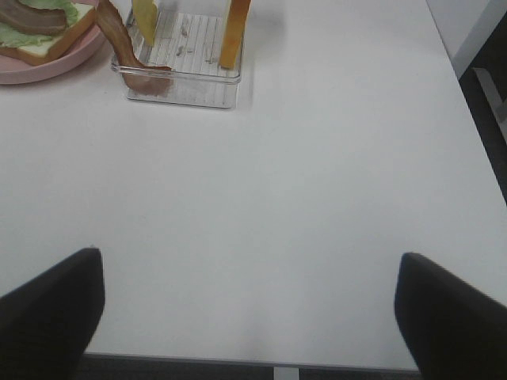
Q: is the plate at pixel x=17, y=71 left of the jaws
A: Yes
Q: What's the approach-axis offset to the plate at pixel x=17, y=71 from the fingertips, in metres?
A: 0.325 metres
